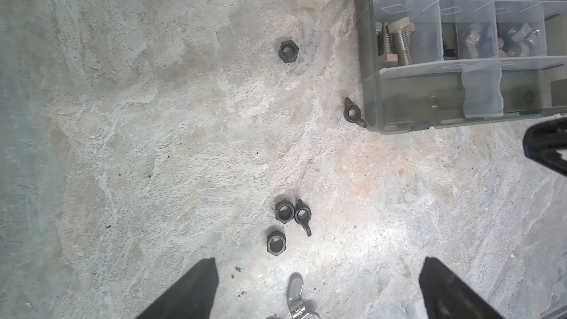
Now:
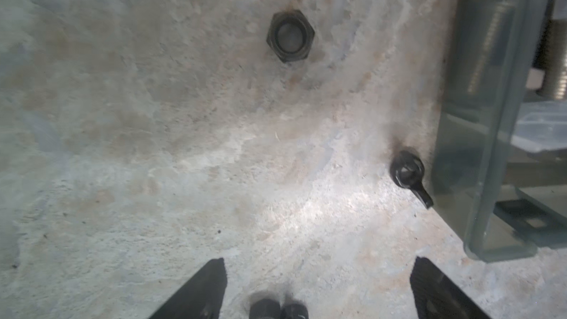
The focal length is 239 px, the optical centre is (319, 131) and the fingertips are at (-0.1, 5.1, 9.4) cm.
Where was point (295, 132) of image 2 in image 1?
[293, 96]
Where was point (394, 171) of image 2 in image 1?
[346, 113]
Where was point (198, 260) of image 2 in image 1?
[246, 172]
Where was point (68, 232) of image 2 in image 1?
[180, 154]
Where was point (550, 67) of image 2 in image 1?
[398, 52]
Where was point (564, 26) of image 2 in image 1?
[395, 34]
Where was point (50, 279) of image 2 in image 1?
[165, 185]
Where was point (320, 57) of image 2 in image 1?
[302, 60]
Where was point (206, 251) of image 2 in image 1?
[250, 165]
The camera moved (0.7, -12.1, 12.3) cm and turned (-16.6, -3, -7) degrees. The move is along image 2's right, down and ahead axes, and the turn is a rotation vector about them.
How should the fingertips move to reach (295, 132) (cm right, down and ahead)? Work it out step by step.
Match in image 1: (293, 96)
Lens distortion: small
With the camera's turn undone = (293, 96) rotated by (16.6, 3, 7) degrees = (313, 18)
Disparity in y = 18 - 132 = -114 px
Pixels from centre = 18 - 131 = -113 px
Depth = (focal length × move down - pixels from centre × move ahead) / disparity = (239 × (-12.1) - (-113) × 12.3) / (-114) = (-2891.9 - (-1389.9)) / (-114) = -1502 / (-114) = 13.2 cm
Right of the camera = (x - centre x) × depth / focal length = (295 - 319) × 13.2 / 239 = -1.3 cm
Down from the camera = (y - centre y) × depth / focal length = (132 - 131) × 13.2 / 239 = 0.1 cm
Offset = (right, down, depth) - fingertips = (-1.3, 0.1, 13.2) - (-0.1, 5.1, 9.4) = (-1.2, -5.0, 3.8) cm
Would the fingertips close on that exact spot? no
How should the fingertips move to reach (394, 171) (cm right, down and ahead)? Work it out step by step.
Match in image 1: (346, 113)
Lens distortion: small
With the camera's turn undone = (346, 113) rotated by (16.6, 3, 7) degrees = (368, 44)
Disparity in y = 44 - 171 = -127 px
Pixels from centre = 44 - 131 = -87 px
Depth = (focal length × move down - pixels from centre × move ahead) / disparity = (239 × (-12.1) - (-87) × 12.3) / (-127) = (-2891.9 - (-1070.1)) / (-127) = -1821.8 / (-127) = 14.3 cm
Right of the camera ≈ 4.5 cm
Down from the camera ≈ 2.2 cm
Offset = (right, down, depth) - fingertips = (4.5, 2.2, 14.3) - (-0.1, 5.1, 9.4) = (4.6, -2.9, 4.9) cm
Would the fingertips close on that exact spot? no
